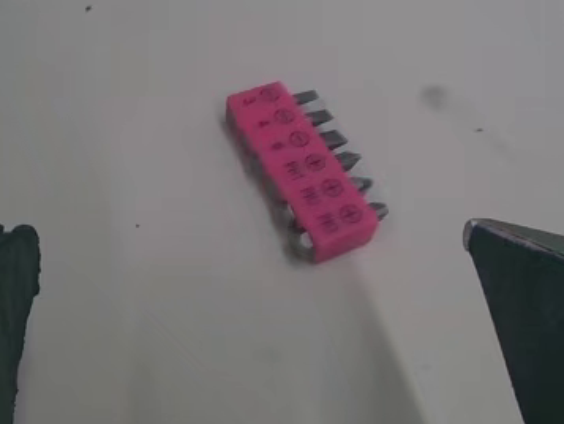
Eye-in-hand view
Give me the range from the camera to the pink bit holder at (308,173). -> 141 mm
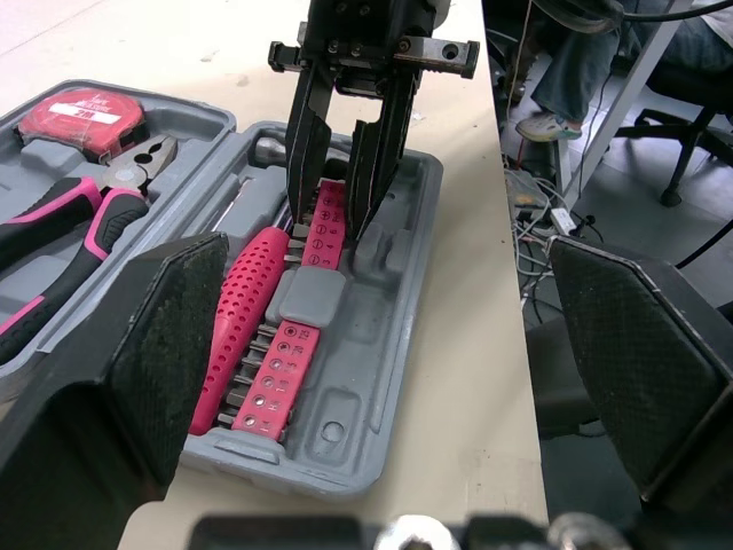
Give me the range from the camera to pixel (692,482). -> 61 mm
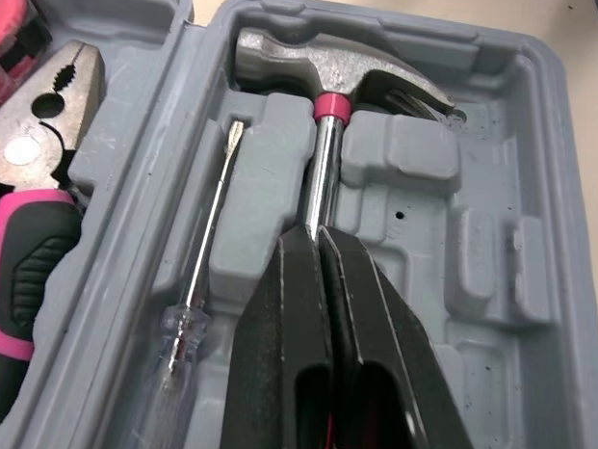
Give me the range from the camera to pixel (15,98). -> 111 mm
